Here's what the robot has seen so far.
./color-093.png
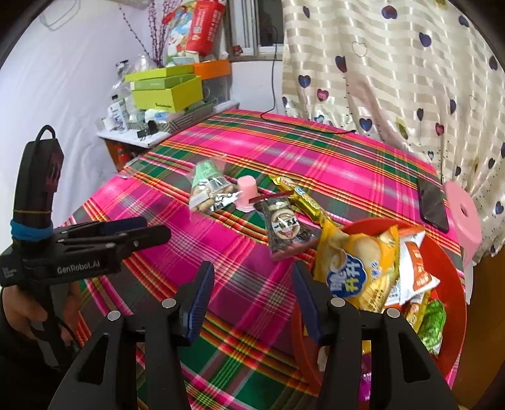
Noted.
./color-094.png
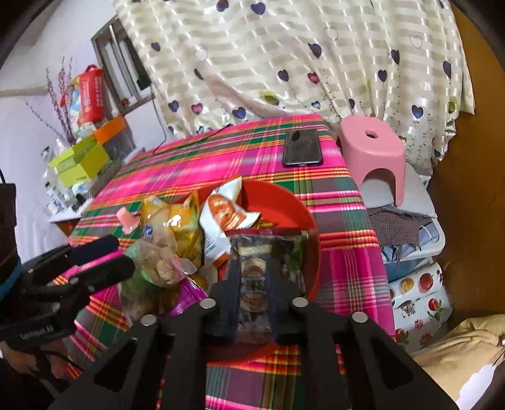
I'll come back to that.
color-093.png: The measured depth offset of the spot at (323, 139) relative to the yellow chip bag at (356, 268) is thirty-two centimetres.
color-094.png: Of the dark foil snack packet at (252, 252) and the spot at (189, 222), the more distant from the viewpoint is the spot at (189, 222).
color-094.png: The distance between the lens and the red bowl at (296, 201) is twenty centimetres.
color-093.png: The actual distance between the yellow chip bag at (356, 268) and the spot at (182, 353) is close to nineteen centimetres.
